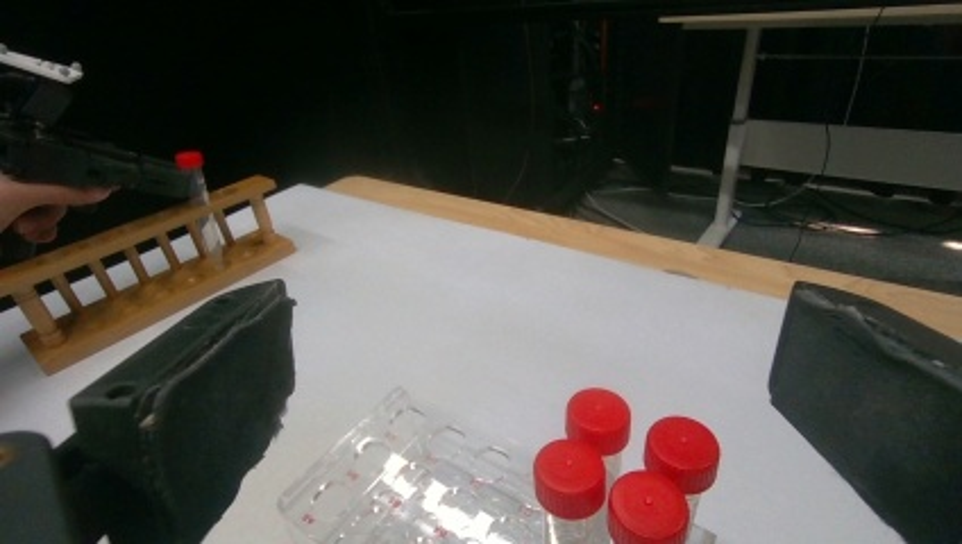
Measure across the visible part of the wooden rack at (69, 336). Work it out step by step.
True span ≈ 8.8 cm
Edge pixels: (130, 224), (173, 311)
Span in the image = √((173 - 130)² + (311 - 224)²) = 97 px
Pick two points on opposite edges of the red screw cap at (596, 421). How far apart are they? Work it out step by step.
True span ≈ 2.0 cm
Edge pixels: (566, 421), (629, 421)
Span in the image = 629 - 566 = 63 px
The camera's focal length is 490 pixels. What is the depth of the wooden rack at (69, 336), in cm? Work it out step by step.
Depth = focal length · true span / span in the image = 490 · 8.8 / 97 = 44.5 cm
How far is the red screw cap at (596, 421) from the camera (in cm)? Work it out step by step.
Depth = focal length · true span / span in the image = 490 · 2.0 / 63 = 15.6 cm
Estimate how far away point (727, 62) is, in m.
1.854
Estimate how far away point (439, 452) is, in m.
0.218
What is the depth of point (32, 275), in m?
0.389
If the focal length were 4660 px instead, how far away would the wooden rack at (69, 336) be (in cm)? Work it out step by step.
Depth = focal length · true span / span in the image = 4660 · 8.8 / 97 = 422.8 cm
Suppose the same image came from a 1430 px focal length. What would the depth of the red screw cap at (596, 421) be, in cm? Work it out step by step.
Depth = focal length · true span / span in the image = 1430 · 2.0 / 63 = 45.4 cm
